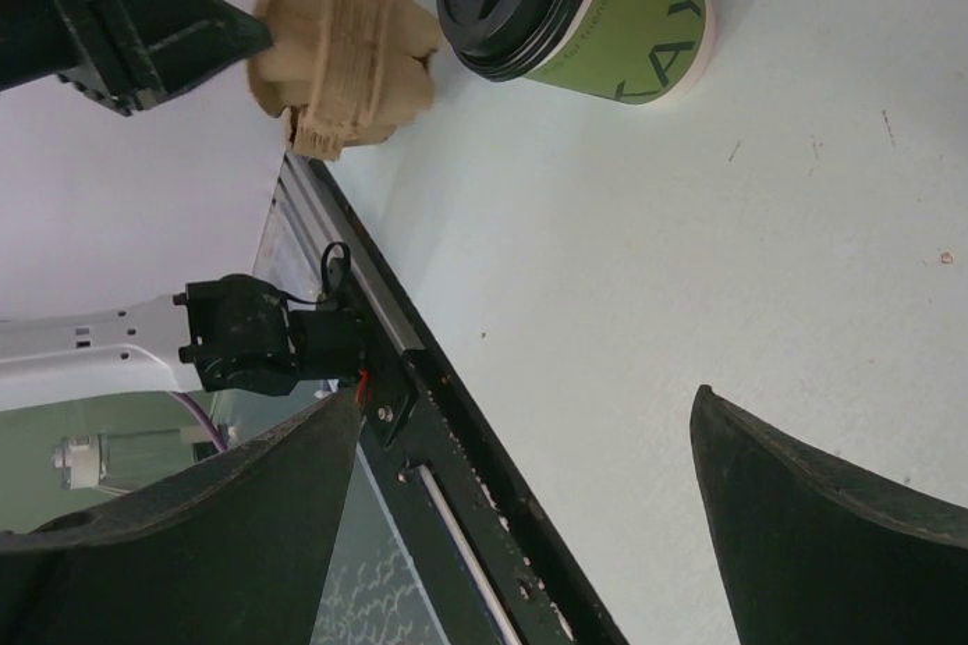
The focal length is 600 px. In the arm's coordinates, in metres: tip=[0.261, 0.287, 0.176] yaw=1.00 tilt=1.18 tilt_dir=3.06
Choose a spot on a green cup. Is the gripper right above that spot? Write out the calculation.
Green cup: pixel (616, 49)
Where the gripper would land: (811, 390)
Gap right in the picture ~ -0.045 m
Gap up in the picture ~ 0.144 m
Picture right, in the arm's axes = (cos(yaw), sin(yaw)) = (cos(1.00), sin(1.00)) = (0.540, 0.841)
Picture up, in the arm's axes = (-sin(yaw), cos(yaw)) = (-0.841, 0.540)
Move = gap right * picture right + gap up * picture up = -0.045 * (0.540, 0.841) + 0.144 * (-0.841, 0.540) = (-0.145, 0.040) m
New position = tip + move = (0.261, 0.287) + (-0.145, 0.040) = (0.116, 0.327) m
Length of the move = sqrt((-0.145)**2 + 0.040**2) = 0.150 m
Lined up (within 0.02 m)? 0.150 >= 0.02, so no
